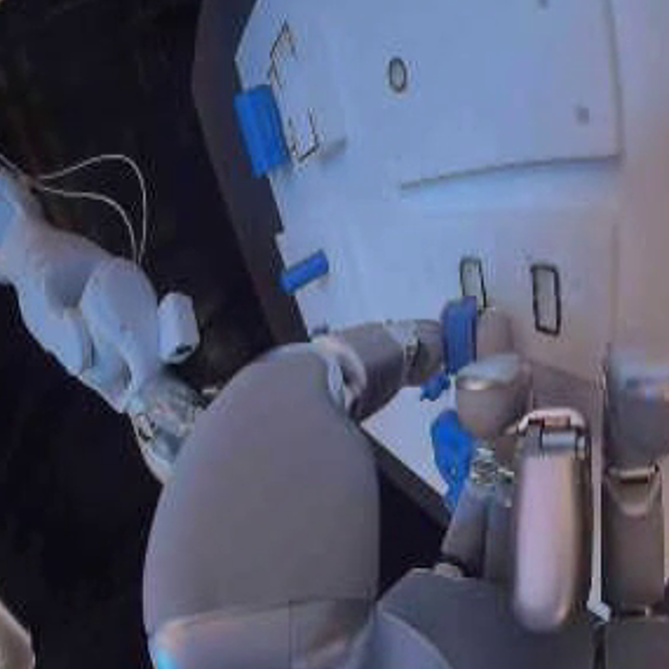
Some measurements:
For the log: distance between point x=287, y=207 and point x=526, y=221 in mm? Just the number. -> 261
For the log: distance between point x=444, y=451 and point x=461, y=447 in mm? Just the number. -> 17
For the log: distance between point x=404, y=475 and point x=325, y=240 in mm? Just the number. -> 226
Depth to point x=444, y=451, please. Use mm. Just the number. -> 202
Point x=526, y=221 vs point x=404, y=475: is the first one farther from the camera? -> No
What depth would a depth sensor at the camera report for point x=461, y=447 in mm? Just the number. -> 188
